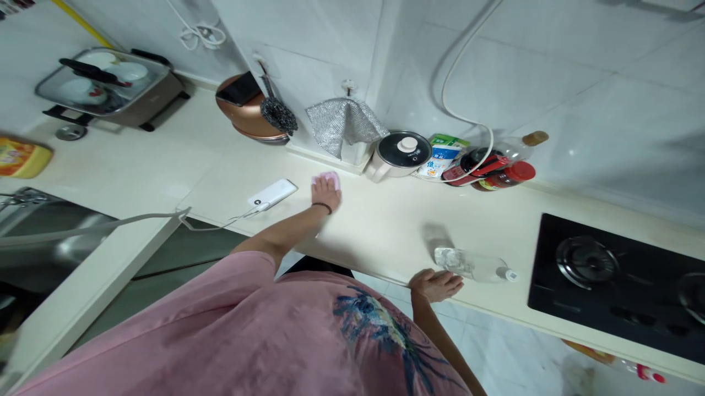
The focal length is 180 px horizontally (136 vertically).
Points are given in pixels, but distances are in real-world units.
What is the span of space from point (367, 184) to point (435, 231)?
314mm

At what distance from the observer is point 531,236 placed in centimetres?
62.7

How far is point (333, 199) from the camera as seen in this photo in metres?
0.565

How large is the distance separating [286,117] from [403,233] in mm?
552

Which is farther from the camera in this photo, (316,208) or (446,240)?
(446,240)

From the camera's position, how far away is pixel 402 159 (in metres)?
0.578

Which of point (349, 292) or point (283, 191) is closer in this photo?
point (349, 292)

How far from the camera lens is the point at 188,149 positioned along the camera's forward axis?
625mm

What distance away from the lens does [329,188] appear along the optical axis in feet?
1.945

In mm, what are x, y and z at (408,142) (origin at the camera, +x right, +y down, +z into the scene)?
(158, -203, 494)

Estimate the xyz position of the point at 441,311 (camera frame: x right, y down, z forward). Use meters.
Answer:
(0.695, 1.183, 1.366)

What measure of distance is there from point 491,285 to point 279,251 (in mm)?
673

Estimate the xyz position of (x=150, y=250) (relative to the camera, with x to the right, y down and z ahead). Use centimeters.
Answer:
(-64.8, 22.8, 56.2)

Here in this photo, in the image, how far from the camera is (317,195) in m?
0.574

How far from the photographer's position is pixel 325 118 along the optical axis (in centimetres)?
32.7

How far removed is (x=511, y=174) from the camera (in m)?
0.520

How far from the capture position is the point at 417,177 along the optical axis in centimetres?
64.2

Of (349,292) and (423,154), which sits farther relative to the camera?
(423,154)

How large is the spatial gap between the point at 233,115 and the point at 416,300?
33.04 inches

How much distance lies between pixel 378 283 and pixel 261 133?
146.1cm

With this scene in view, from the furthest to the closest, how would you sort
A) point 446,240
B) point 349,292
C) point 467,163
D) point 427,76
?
point 446,240
point 467,163
point 427,76
point 349,292

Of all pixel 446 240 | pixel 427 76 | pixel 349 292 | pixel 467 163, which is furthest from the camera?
pixel 446 240

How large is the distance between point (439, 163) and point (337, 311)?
2.021 ft
